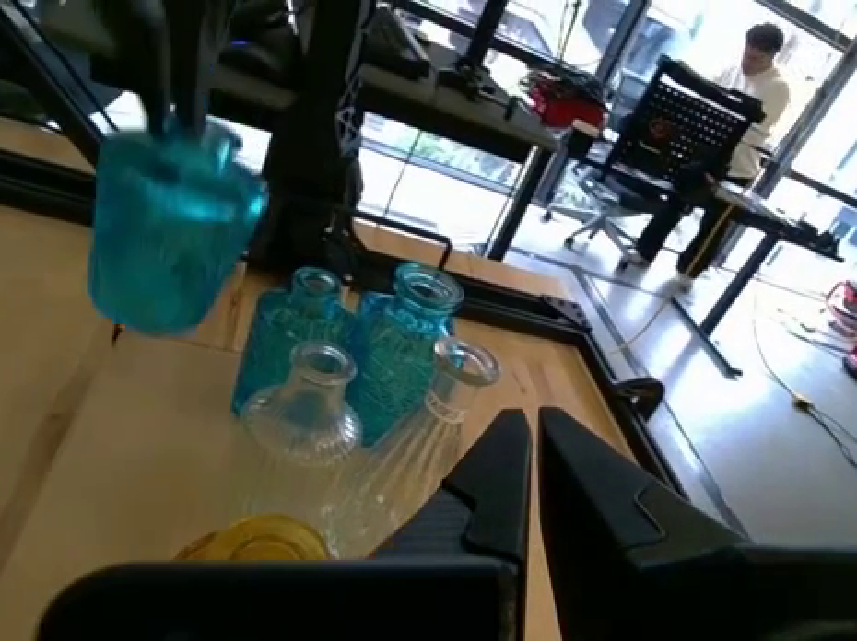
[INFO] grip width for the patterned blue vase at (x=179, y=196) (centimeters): 6.5
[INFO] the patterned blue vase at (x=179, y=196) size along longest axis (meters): 0.092
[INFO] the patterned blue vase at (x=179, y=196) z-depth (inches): 9.9
